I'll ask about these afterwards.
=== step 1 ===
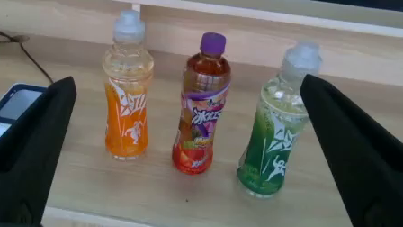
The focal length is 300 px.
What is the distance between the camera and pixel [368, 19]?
20.4 inches.

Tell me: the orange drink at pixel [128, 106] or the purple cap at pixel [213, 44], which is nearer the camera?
The purple cap.

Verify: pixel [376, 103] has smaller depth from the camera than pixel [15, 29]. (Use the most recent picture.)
Yes.

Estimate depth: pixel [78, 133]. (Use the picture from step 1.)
18.0 inches.

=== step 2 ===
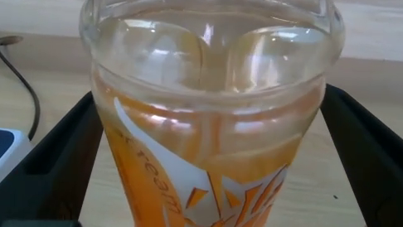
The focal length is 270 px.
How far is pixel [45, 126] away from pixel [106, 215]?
5.1 inches.

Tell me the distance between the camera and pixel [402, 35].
13.2 inches.

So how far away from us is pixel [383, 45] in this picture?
13.7 inches.

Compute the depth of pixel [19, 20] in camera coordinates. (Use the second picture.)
17.6 inches.

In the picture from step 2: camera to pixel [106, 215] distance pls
7.9 inches.

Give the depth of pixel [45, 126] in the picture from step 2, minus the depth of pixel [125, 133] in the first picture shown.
-5.0 inches.

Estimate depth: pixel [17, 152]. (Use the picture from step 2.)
6.4 inches.

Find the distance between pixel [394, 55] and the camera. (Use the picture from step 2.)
13.9 inches.

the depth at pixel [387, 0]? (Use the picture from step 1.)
68.5 inches.

